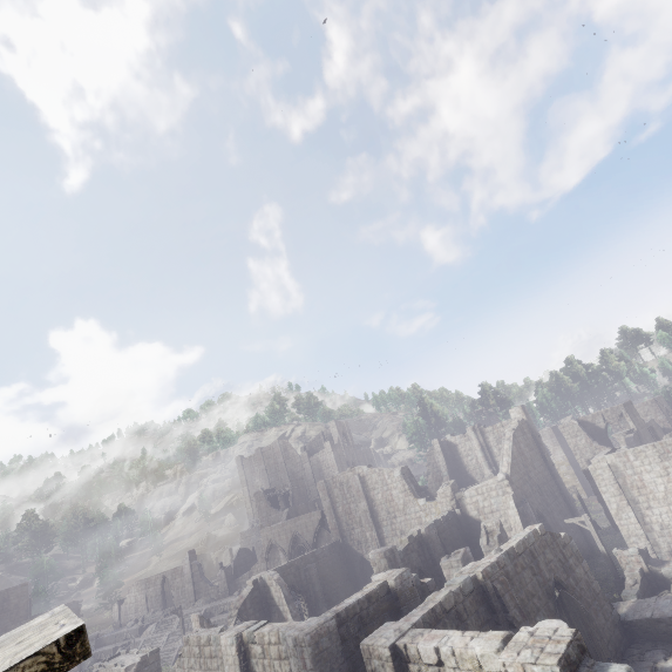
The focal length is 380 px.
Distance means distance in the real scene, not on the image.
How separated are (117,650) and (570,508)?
52.7m

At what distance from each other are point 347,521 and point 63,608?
39955mm

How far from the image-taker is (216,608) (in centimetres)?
4157

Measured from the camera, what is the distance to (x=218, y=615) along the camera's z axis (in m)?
41.2

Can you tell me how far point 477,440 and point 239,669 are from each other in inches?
1172

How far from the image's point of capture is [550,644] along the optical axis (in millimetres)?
7330

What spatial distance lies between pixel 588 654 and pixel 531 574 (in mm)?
8853

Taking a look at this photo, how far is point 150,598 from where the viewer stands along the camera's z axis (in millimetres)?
50244

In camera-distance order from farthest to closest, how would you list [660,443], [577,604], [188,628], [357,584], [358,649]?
[188,628] → [357,584] → [660,443] → [577,604] → [358,649]

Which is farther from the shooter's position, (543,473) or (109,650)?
(109,650)

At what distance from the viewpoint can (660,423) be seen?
46.1 metres

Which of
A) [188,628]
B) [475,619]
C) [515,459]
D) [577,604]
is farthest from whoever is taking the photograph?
[188,628]

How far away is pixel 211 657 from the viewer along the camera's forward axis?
55.4 ft

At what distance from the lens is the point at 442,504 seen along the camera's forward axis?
30.5m

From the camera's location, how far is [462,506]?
29.5 metres

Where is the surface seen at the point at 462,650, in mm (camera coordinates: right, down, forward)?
(2957, 7381, 8447)

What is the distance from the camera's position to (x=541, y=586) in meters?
14.9

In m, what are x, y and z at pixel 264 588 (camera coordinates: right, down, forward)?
(-5.86, 21.15, 30.55)

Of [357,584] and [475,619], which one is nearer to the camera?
[475,619]

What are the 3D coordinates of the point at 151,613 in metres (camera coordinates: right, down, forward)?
(-24.23, 37.17, 48.95)

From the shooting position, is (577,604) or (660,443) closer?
(577,604)

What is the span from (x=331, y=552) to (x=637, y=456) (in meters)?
27.4

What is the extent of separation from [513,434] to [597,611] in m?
16.5
